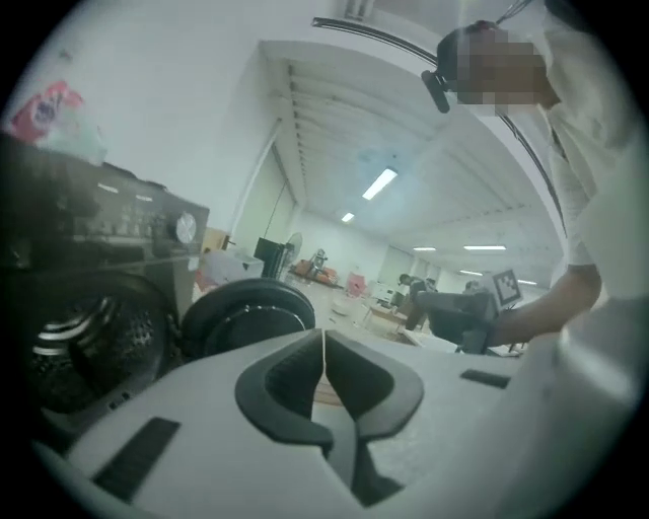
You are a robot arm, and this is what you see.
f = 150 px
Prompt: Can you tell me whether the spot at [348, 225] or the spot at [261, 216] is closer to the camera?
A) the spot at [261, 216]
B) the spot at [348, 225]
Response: A) the spot at [261, 216]

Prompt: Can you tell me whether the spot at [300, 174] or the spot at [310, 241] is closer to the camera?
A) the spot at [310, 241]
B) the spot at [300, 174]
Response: B) the spot at [300, 174]

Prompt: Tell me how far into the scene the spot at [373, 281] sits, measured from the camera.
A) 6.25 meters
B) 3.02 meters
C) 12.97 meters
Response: A) 6.25 meters

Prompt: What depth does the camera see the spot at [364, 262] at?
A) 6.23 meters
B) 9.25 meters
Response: A) 6.23 meters

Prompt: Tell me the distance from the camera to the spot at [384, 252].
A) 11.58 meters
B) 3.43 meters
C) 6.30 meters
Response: C) 6.30 meters

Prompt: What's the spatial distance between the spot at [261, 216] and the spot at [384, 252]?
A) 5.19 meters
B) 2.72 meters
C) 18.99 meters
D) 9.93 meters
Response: A) 5.19 meters

